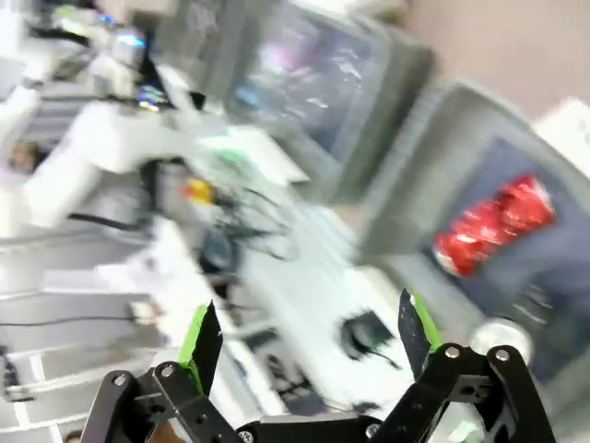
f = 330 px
1. At what distance from the camera does the point at (572, 197) appear?
23.8 centimetres
2. What's the distance to the point at (502, 135) from the camera position?
28.1 centimetres
3. Q: distance between the point at (267, 390) and the point at (253, 369)?
6.8 centimetres
4. Camera-to-point at (207, 187) range?
99.4 centimetres
5. Which is further into the scene, the point at (253, 369) or the point at (554, 406)?
the point at (253, 369)
6. Let me know the depth of the point at (87, 125).
64.6 centimetres
